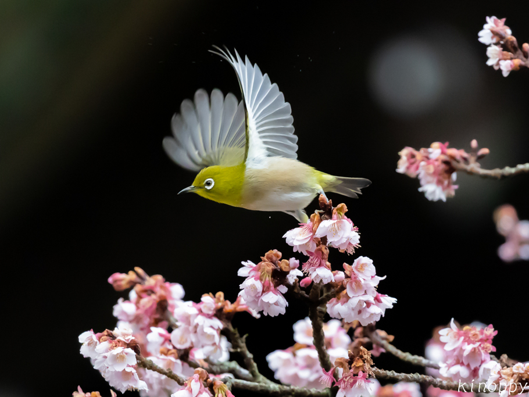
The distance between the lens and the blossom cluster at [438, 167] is 38.7 centimetres.
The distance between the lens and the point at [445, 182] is 39.0 centimetres.
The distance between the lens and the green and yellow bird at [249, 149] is 31.9 centimetres.
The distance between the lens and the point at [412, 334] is 52.3 centimetres.
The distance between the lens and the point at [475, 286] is 52.8 centimetres.
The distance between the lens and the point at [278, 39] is 49.2 centimetres.
